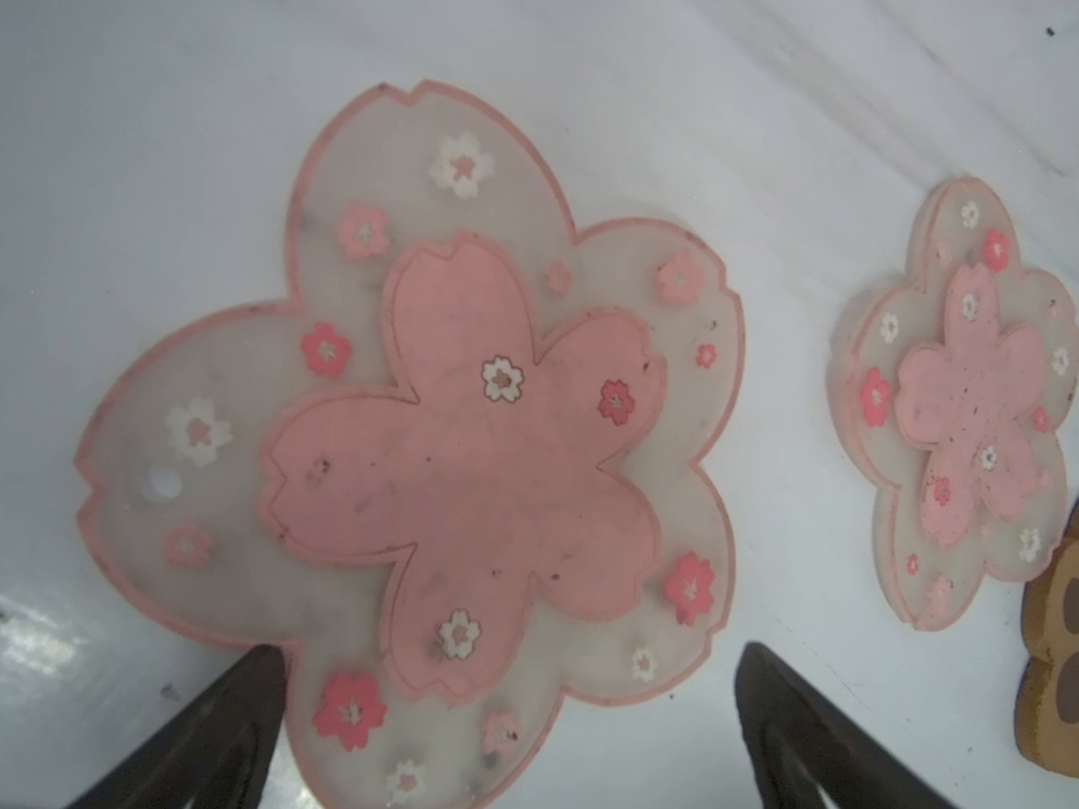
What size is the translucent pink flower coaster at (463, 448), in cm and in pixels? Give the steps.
True size ≈ 14.5 cm
Edge pixels: (246, 305), (691, 671)
Size in the image = sqrt((691 - 246)^2 + (671 - 305)^2) = 576 px
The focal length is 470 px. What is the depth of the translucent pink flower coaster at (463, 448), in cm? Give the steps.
Distance from the camera = focal length * true size / size in the image = 470 * 14.5 / 576 = 11.8 cm
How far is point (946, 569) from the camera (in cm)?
17.9
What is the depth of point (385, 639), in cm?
10.5
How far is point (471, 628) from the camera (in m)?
0.11
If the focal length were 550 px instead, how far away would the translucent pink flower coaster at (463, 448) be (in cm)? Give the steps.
Distance from the camera = focal length * true size / size in the image = 550 * 14.5 / 576 = 13.8 cm
